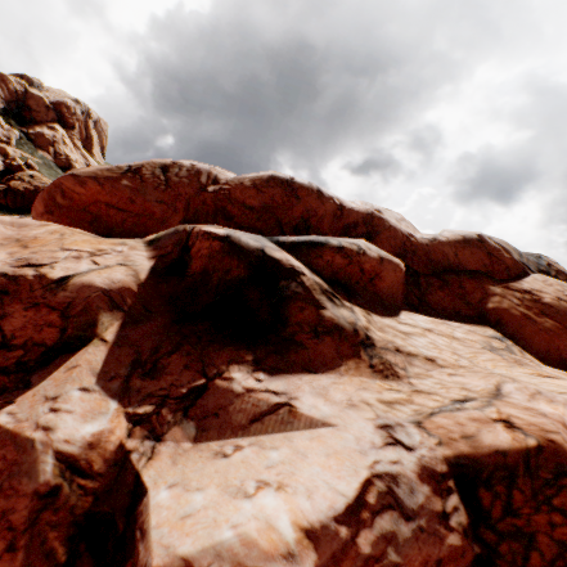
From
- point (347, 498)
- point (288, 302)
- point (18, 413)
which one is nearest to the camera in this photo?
point (347, 498)

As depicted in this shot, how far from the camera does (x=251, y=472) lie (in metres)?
9.57

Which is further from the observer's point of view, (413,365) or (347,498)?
(413,365)

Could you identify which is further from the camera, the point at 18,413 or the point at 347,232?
the point at 347,232

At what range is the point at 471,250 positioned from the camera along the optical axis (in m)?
25.2

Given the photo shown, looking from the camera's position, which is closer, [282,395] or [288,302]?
[282,395]

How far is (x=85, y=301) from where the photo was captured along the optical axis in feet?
44.9

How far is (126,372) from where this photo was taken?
41.3 ft

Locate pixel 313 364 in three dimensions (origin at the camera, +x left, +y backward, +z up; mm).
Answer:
(-1013, -14133, -2804)

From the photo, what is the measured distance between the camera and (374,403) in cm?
1238

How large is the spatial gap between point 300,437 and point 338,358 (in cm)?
414

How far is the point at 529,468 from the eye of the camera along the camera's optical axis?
31.7 ft

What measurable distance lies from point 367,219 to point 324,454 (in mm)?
16057

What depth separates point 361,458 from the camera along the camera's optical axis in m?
9.79

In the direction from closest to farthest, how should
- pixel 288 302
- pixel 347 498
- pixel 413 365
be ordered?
1. pixel 347 498
2. pixel 413 365
3. pixel 288 302

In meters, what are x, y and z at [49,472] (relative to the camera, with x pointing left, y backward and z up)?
(5.41, -9.24, -4.37)

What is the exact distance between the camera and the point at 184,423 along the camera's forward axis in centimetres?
1169

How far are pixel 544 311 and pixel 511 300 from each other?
185cm

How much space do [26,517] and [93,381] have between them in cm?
378

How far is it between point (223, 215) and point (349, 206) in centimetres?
726

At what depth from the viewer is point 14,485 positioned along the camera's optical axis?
8.99 m

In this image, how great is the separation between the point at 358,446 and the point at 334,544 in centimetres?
299

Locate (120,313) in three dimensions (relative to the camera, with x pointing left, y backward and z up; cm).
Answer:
(582, -1447, -106)
